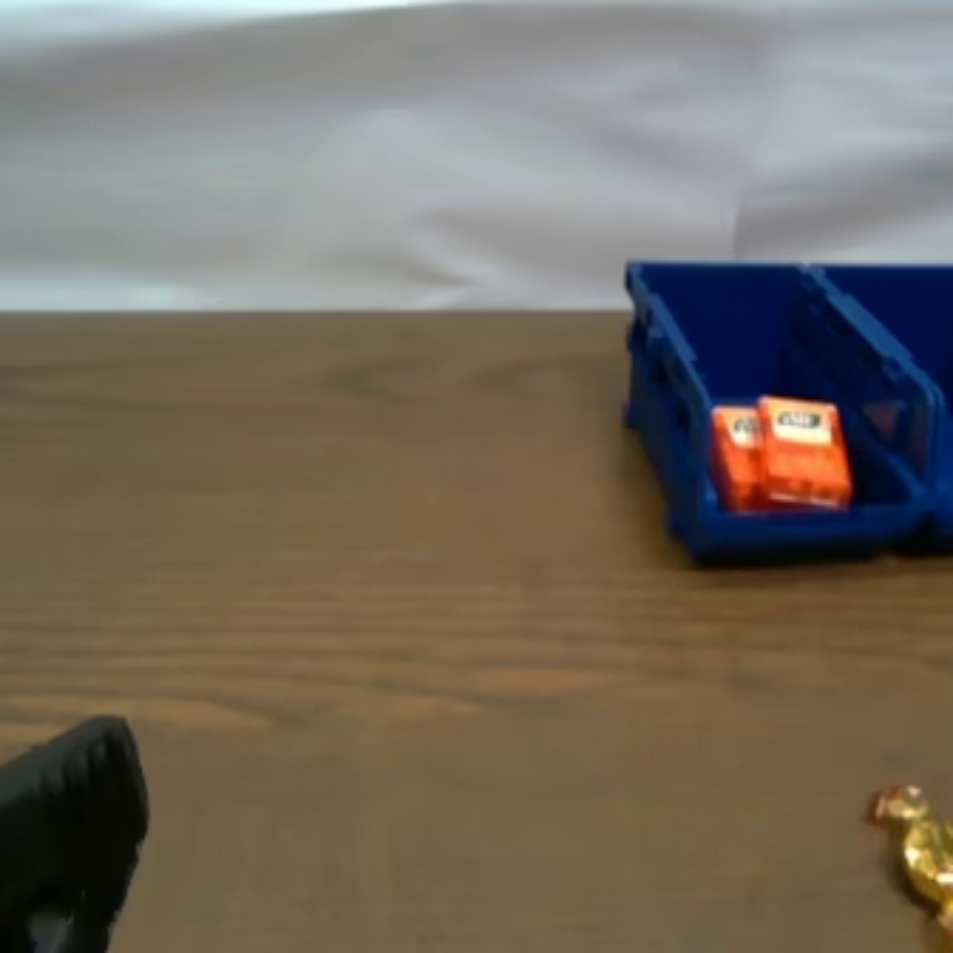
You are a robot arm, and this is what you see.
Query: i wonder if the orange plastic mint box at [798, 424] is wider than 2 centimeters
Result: yes
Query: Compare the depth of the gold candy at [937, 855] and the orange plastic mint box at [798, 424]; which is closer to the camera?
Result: the gold candy
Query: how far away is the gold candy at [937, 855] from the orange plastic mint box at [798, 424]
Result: 18.9 centimeters
